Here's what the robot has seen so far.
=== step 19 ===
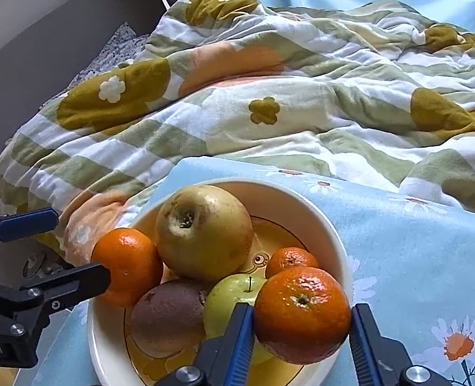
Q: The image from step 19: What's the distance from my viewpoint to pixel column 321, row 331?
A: 9 centimetres
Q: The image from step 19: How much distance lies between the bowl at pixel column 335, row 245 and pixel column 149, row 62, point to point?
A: 76 centimetres
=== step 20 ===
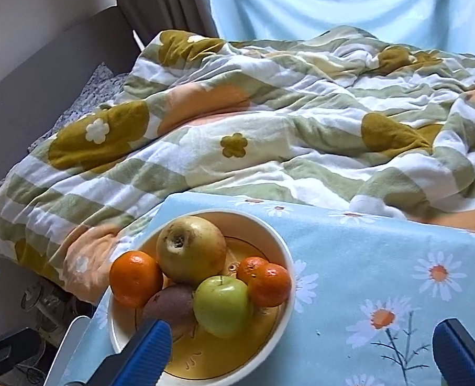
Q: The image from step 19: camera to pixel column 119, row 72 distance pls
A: 80 centimetres
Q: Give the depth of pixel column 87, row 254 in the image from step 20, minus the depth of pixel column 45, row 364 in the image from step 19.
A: 49 centimetres
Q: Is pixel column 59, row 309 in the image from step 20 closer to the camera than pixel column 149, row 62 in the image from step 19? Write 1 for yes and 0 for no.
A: 0
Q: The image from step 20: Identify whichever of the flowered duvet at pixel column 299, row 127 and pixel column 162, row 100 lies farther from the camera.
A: Pixel column 162, row 100
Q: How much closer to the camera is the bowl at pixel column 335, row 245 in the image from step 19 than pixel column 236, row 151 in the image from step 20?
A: 56 centimetres
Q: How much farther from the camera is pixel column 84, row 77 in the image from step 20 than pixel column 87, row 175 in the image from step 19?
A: 55 centimetres
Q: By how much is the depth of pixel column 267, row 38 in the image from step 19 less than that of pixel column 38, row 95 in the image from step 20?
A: 36 centimetres
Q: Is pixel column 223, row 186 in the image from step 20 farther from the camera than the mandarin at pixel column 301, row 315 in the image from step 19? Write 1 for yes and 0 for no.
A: 1
